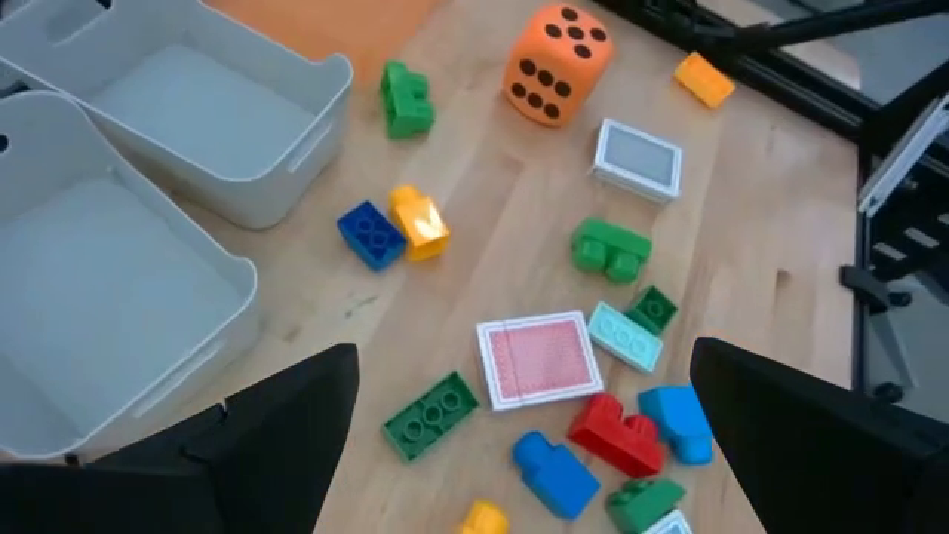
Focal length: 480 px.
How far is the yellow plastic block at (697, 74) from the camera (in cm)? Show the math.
Physical size ~ 6.5 cm
Edge pixels: (682, 61), (724, 98)
Size in pixels = sqrt((724 - 682)**2 + (98 - 61)**2) = 56 px
Distance from the camera = focal length * physical size / size in pixels = 480 * 6.5 / 56 = 55.7 cm
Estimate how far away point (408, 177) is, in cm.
42.4
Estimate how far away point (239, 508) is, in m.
0.07
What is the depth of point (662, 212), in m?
0.48
